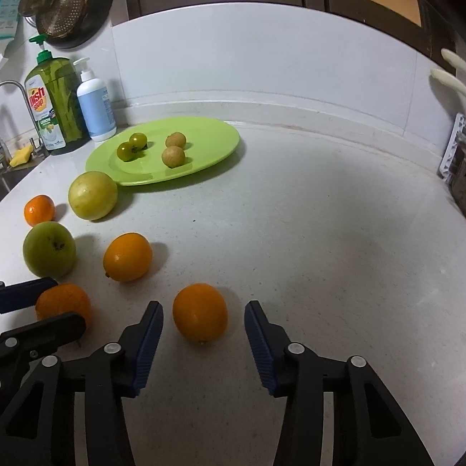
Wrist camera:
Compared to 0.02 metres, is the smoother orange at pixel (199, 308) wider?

Yes

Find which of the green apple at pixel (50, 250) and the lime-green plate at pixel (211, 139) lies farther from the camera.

lime-green plate

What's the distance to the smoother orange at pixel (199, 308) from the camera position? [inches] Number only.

4.5

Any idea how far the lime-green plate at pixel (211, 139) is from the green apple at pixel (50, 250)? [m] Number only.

0.254

